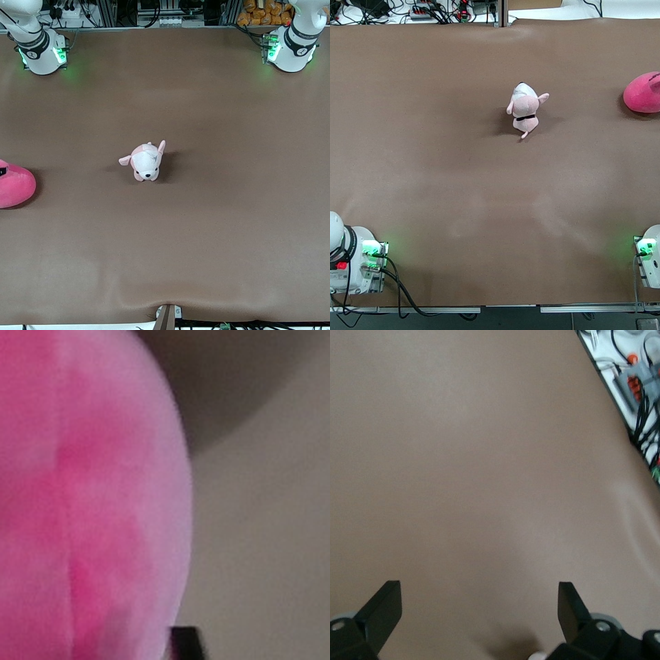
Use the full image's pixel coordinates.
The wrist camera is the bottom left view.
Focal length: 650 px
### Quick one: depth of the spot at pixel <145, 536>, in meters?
0.192 meters.

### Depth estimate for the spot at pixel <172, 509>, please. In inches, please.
It's 8.0 inches away.

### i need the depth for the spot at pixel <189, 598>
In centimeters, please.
Close to 40.7 centimeters.

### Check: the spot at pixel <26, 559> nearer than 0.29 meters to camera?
Yes.

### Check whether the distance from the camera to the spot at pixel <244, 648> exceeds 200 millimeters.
Yes.

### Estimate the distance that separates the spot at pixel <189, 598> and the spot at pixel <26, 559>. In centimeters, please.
Around 24.7 centimeters.

